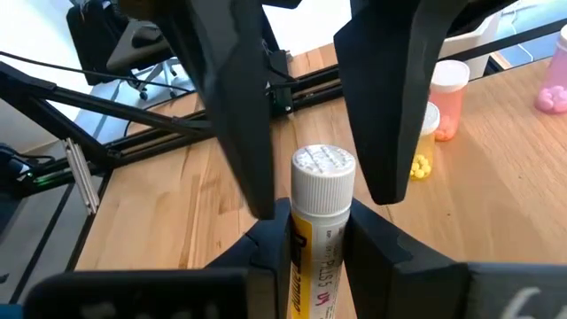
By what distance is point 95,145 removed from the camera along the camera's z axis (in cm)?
57.3

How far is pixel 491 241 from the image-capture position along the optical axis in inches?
7.11

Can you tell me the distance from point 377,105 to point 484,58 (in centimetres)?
24.5

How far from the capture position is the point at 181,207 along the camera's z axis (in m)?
0.488

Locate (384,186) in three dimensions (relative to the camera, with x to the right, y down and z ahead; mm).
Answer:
(30, 9, 92)

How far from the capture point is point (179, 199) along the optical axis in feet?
1.645

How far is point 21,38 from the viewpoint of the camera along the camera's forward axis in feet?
8.089

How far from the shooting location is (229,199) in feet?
1.522

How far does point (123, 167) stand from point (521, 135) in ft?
2.173

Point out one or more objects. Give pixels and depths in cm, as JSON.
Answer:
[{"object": "pink bottle", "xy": [554, 84], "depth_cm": 20.6}, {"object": "yellow-labelled bottle", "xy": [312, 252], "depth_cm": 9.0}, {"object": "orange bottle", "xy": [447, 98], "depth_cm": 20.1}]

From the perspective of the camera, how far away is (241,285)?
3.5cm

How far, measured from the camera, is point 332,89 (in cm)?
52.1

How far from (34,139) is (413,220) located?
11.005 feet

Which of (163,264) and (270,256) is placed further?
(163,264)

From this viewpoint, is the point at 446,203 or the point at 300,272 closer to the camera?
the point at 300,272

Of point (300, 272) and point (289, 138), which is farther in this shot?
point (289, 138)

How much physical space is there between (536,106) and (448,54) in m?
0.124

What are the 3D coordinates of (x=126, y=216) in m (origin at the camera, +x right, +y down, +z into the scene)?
(-0.296, 0.104, 0.519)
